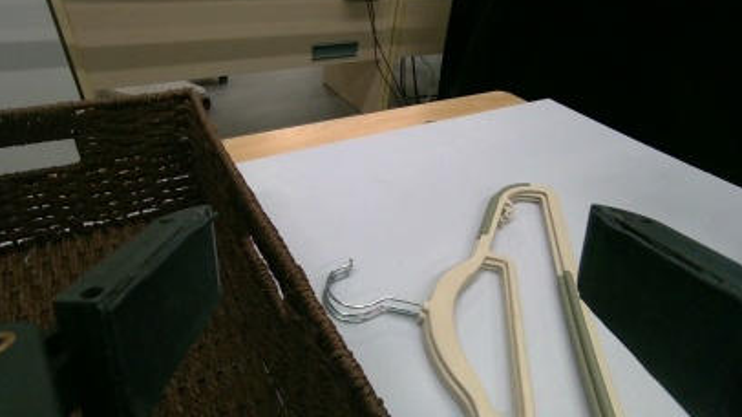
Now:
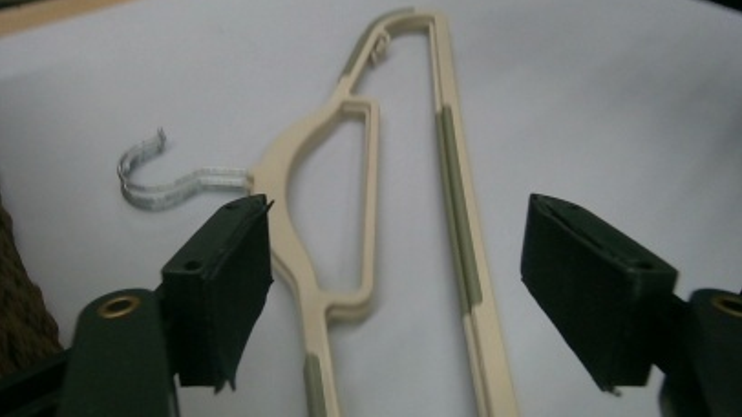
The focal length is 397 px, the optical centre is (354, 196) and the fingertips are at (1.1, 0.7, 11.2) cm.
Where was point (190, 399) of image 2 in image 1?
out of view
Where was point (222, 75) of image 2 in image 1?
[386, 219]
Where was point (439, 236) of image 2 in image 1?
[576, 381]
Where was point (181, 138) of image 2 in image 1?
[362, 266]
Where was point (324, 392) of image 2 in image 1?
out of view
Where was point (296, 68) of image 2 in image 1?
[442, 221]
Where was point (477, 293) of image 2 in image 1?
out of view
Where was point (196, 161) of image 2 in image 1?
[376, 288]
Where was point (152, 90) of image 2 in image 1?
[336, 223]
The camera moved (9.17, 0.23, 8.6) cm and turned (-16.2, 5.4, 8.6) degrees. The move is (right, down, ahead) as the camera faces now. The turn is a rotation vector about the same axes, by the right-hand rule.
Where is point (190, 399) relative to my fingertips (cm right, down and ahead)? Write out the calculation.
Same point in image 1: out of view, so can't triangulate
Depth by eye: about 16.8 cm
Right of the camera = (x - centre x) * depth / focal length = (190 - 354) * 16.8 / 397 = -6.9 cm
Down from the camera = (y - centre y) * depth / focal length = (399 - 196) * 16.8 / 397 = 8.6 cm
Offset = (right, down, depth) - fingertips = (-6.9, 8.6, 16.8) - (1.1, 0.7, 11.2) = (-8.0, 7.9, 5.6) cm
If I closed now, would that point be between the fingertips? no
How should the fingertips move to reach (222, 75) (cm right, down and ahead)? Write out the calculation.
Same point in image 1: (386, 219)
Lens distortion: small
Without the rotation = (386, 219) rotated by (16.2, -5.4, -8.6) degrees = (343, 103)
Parallax in x = 343 - 222 = 121 px
Pixels from centre = 343 - 354 = -11 px
Depth = (focal length * move right - pixels from centre * move ahead) / parallax = (397 * 9.17 - (-11) * 8.6) / 121 = (3640.49 - (-94.6)) / 121 = 3735.09 / 121 = 30.9 cm
Right of the camera: about -10.4 cm
Down from the camera: about -9.4 cm
Offset = (right, down, depth) - fingertips = (-10.4, -9.4, 30.9) - (1.1, 0.7, 11.2) = (-11.5, -10.1, 19.7) cm
If I closed now, would that point be between the fingertips? no
